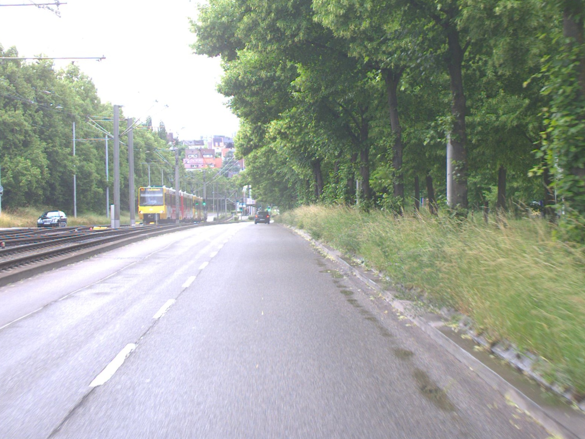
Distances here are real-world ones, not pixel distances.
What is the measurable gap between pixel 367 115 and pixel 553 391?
35.1 m

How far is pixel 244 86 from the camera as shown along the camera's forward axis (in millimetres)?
42510

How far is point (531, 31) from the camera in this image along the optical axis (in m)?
21.6

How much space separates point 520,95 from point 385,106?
7278mm

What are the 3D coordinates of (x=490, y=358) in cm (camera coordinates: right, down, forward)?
(179, 125, 1167)

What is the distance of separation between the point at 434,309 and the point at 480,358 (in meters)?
3.47

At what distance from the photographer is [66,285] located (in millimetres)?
21489

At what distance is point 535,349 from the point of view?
1099 cm

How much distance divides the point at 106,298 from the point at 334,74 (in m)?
17.1

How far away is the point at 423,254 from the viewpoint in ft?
62.1

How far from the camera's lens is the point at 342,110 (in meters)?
43.5

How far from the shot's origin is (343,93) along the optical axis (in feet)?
124

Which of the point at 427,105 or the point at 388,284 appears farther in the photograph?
the point at 427,105

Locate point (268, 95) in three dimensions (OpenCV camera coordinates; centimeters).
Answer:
(-82, -422, 4397)

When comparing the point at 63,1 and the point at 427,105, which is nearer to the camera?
the point at 427,105

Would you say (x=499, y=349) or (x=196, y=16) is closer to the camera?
(x=499, y=349)

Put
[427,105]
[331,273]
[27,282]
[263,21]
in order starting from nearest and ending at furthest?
[27,282], [331,273], [263,21], [427,105]

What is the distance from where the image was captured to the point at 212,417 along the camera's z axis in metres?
8.69

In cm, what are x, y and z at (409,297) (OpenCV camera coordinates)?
(161, 107, 1783)

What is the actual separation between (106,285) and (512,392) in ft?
41.4

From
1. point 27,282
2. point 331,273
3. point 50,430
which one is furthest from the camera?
point 331,273

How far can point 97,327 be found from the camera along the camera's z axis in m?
14.7

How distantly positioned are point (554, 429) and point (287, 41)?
25162 millimetres
